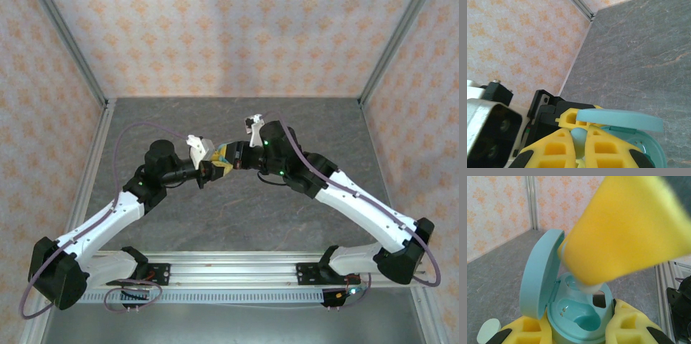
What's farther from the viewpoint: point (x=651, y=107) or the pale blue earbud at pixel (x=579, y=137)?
point (x=651, y=107)
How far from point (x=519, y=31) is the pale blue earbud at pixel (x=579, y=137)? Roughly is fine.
64 cm
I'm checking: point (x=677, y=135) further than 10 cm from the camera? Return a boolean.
true
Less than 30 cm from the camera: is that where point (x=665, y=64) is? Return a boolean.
false
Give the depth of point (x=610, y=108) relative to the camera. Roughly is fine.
46 cm
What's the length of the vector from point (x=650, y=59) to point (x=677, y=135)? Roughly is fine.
23 cm
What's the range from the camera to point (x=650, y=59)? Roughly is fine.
43 cm
